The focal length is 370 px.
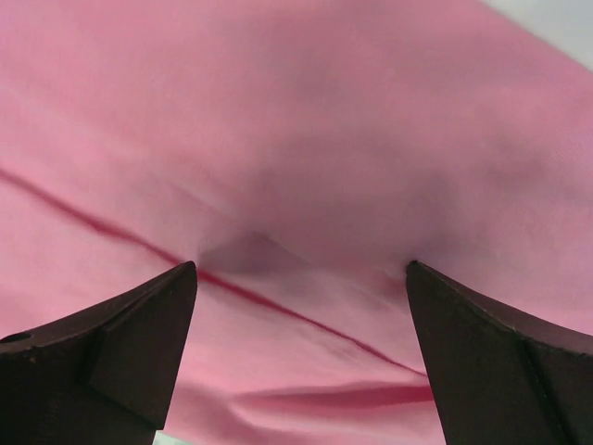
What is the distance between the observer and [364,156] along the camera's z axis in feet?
0.430

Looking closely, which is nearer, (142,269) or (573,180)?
(573,180)

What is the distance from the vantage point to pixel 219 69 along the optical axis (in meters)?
0.123

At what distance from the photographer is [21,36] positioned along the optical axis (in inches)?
4.91

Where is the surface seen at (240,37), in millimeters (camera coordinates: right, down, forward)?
(-21, -62, 118)

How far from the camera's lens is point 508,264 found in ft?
0.475

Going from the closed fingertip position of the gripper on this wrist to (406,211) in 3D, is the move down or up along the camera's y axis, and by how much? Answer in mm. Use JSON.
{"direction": "up", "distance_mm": 24}

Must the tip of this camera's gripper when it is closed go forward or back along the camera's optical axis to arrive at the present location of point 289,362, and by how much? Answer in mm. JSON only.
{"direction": "forward", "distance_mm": 34}

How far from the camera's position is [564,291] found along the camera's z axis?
148 mm

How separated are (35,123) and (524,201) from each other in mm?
187

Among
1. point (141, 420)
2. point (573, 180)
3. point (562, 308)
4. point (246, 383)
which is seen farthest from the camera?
point (246, 383)

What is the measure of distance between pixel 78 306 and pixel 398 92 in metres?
0.179

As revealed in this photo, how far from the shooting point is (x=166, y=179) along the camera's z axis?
0.473 ft

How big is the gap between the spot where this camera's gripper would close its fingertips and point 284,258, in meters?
0.010

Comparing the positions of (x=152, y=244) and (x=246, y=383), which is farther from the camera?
(x=246, y=383)

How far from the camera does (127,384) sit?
3.58 inches

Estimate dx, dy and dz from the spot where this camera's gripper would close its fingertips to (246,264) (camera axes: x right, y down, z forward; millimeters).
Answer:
(-24, -2, 10)

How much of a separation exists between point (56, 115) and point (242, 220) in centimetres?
8.0

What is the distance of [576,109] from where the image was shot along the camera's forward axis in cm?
11.6

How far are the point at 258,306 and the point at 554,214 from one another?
12.6 cm

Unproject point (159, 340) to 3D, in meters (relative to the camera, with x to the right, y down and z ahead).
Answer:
(-0.044, 0.034, 0.110)

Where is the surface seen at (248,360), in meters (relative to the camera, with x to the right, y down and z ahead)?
(-0.028, 0.068, 0.186)

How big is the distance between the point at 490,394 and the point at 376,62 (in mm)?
99

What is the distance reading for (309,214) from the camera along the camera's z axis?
0.144m

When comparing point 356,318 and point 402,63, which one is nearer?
point 402,63

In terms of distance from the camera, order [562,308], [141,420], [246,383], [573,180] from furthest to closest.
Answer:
[246,383], [562,308], [573,180], [141,420]

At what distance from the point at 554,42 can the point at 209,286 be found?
0.512 ft
